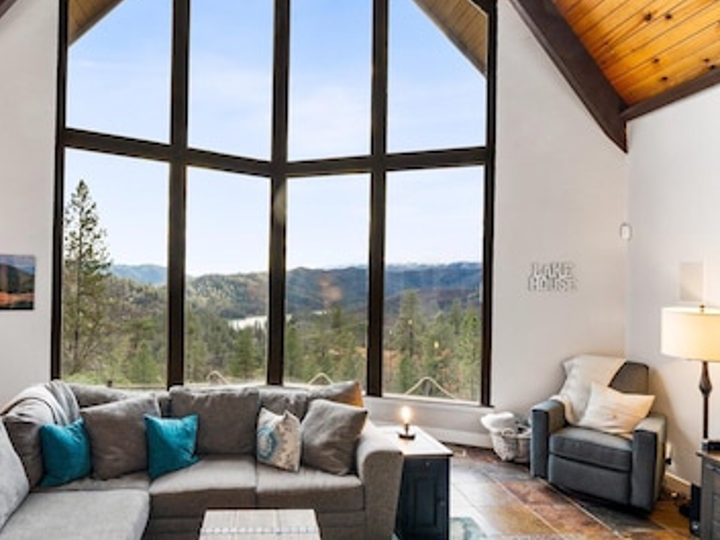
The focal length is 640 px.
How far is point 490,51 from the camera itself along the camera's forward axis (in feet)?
19.3

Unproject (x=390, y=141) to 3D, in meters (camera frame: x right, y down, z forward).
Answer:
(0.27, -1.24, 6.08)

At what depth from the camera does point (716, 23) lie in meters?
4.32

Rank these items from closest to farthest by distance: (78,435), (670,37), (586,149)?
1. (78,435)
2. (670,37)
3. (586,149)

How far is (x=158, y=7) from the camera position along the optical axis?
5.43m

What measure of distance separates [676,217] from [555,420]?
5.94ft

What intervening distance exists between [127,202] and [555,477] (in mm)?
4029

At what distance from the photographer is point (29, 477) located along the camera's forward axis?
330 cm

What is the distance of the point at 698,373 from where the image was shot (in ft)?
16.3

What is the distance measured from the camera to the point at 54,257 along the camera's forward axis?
16.2 ft

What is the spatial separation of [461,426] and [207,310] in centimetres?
255

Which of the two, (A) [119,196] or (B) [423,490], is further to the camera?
(A) [119,196]

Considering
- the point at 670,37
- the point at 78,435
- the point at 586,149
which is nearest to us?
the point at 78,435

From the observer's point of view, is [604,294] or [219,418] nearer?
[219,418]

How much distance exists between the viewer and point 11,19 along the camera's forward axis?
15.1ft

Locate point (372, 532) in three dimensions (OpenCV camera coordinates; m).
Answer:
(0.04, 1.45, 3.72)

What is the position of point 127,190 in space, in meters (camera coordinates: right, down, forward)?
(-2.05, -0.70, 5.35)

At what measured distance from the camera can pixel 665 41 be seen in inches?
186

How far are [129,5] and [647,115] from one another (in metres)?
4.53

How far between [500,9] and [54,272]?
14.9 feet

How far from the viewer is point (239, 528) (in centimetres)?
298

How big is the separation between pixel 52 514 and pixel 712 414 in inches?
168

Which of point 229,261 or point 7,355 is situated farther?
point 229,261
